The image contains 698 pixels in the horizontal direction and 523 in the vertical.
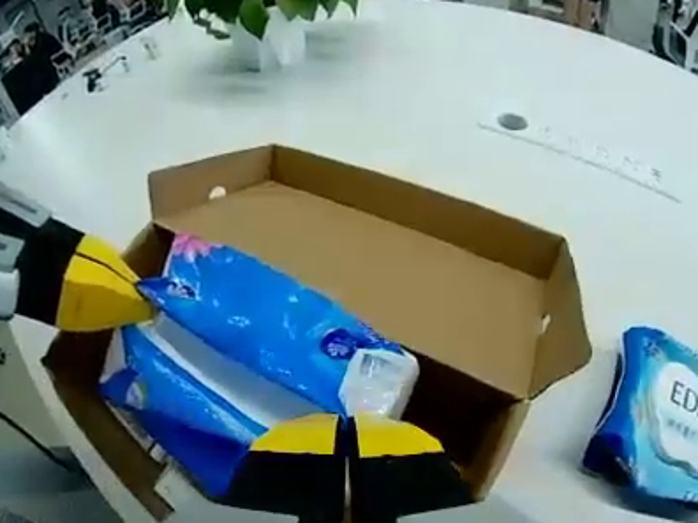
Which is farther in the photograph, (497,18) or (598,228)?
(497,18)

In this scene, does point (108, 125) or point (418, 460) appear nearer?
point (418, 460)

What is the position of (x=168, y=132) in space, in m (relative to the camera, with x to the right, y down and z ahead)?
(-0.304, -0.215, 0.546)

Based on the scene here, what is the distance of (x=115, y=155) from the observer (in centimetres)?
53.9

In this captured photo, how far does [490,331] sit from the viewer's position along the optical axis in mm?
207

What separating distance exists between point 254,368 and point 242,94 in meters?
0.580

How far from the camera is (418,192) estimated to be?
313 millimetres

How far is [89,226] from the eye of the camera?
1.421ft

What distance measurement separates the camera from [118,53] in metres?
1.092

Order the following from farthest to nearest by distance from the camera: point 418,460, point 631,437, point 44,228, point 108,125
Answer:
point 108,125, point 631,437, point 44,228, point 418,460

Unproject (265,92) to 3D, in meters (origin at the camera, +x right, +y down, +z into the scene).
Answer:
(-0.141, -0.285, 0.569)

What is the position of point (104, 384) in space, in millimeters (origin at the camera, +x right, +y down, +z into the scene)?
(-108, 56, 132)

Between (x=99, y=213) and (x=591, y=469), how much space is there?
0.627 meters

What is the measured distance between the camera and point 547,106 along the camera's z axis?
45.1 cm

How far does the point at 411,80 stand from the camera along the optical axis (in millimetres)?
531

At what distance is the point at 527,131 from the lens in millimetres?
420

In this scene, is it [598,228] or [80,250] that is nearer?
[80,250]

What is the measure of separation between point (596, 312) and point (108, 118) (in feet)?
3.022

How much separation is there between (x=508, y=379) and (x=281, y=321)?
11.8cm

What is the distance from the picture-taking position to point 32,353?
0.314 meters

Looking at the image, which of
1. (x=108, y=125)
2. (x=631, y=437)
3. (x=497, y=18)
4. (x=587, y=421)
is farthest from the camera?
(x=497, y=18)

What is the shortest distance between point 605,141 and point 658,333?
309mm

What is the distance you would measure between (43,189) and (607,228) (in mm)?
903
